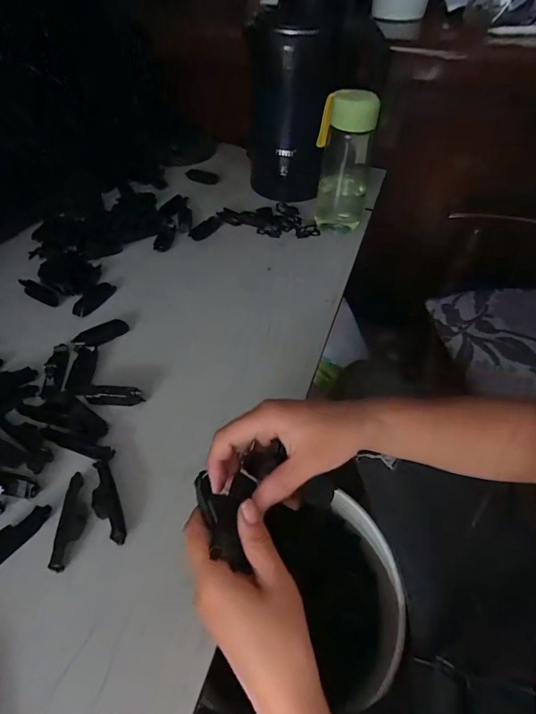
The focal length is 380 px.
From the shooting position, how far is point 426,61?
632mm

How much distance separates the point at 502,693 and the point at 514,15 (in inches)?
36.93

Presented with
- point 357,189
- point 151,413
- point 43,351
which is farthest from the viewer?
point 357,189

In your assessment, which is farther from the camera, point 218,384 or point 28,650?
point 218,384

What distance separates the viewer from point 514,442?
32.8 centimetres

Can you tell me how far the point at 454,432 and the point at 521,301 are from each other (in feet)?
1.789

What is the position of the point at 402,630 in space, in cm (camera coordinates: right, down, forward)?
(15.8, 32.3, 45.0)

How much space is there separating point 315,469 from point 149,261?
438 mm

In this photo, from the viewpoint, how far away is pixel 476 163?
880 mm

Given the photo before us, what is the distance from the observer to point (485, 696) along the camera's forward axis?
322 millimetres

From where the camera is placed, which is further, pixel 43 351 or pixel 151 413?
pixel 43 351

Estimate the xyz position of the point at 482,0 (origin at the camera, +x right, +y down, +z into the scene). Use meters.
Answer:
(0.378, -0.630, 0.675)

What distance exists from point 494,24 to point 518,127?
205mm

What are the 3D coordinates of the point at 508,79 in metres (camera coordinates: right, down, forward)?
(0.425, -0.490, 0.674)

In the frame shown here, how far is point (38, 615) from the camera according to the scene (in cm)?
29.6

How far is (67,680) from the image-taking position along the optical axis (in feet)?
0.900

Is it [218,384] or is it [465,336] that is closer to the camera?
[218,384]

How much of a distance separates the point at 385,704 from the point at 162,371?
431 millimetres

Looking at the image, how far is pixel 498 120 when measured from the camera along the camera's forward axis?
0.763m

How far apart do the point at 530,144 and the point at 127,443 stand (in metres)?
0.966

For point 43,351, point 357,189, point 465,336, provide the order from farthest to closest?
point 465,336
point 357,189
point 43,351

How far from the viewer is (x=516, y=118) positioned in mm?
752

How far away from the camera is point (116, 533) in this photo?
1.066ft
